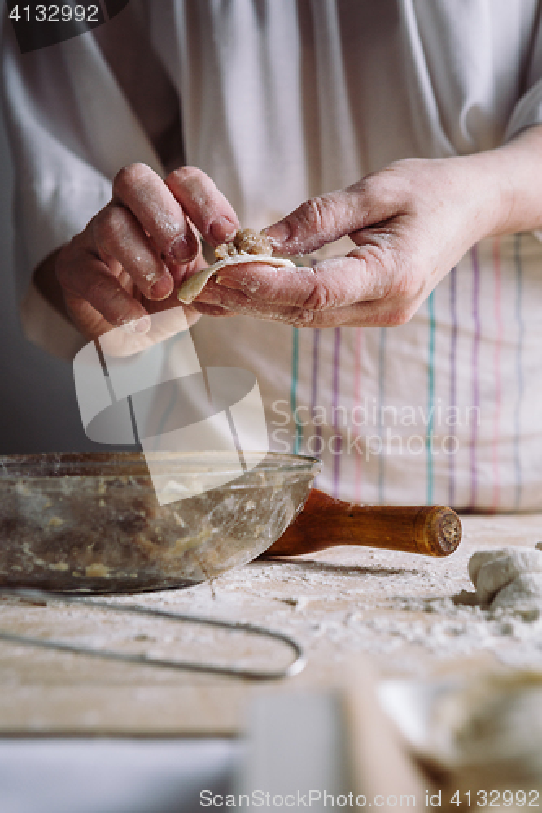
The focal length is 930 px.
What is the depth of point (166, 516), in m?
0.48
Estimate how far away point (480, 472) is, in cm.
86.1
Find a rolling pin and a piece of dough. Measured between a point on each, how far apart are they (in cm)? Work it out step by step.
Rolling pin: at (370, 527), depth ~ 56.1 cm
Piece of dough: at (209, 272), depth ~ 57.7 cm
Offset across the image ~ 18.5 cm
Depth offset = 57.7 - 56.1 = 1.6 cm
Straight-line distance = sqrt(offset across the image**2 + depth offset**2) = sqrt(18.5**2 + 1.6**2) = 18.6 cm
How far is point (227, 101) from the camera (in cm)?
85.2
